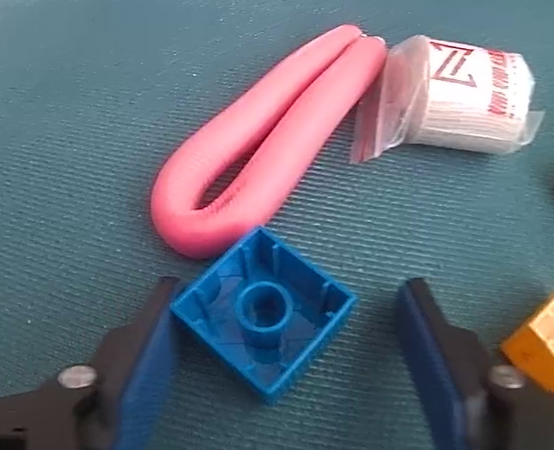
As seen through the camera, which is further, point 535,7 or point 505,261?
point 535,7

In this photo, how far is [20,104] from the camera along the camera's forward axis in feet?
0.571

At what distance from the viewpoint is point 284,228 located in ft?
0.464

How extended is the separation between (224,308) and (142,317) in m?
0.025

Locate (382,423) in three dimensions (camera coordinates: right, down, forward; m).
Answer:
(0.027, 0.052, 0.109)

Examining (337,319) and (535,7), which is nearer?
(337,319)

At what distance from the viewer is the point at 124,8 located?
21.2cm

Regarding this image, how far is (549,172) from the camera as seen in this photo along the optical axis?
15.3cm

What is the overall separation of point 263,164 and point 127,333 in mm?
62

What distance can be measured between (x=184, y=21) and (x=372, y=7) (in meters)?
0.096

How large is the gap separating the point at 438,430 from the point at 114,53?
19.5cm

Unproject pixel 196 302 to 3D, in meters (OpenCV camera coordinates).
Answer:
(-0.020, 0.019, 0.111)

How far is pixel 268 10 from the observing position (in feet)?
0.680

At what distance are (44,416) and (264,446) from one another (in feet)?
0.191

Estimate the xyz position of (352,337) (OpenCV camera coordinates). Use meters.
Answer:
(0.020, 0.031, 0.122)

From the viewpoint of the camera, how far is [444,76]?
129 mm

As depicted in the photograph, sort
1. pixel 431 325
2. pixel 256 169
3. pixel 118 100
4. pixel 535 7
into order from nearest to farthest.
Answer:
1. pixel 431 325
2. pixel 256 169
3. pixel 118 100
4. pixel 535 7

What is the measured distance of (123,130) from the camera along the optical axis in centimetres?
16.4

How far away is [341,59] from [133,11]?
12.6 centimetres

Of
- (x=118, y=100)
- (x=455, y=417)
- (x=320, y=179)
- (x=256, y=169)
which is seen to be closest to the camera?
(x=455, y=417)

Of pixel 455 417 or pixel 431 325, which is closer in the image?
pixel 455 417

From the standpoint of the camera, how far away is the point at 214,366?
118mm

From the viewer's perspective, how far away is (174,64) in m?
0.185
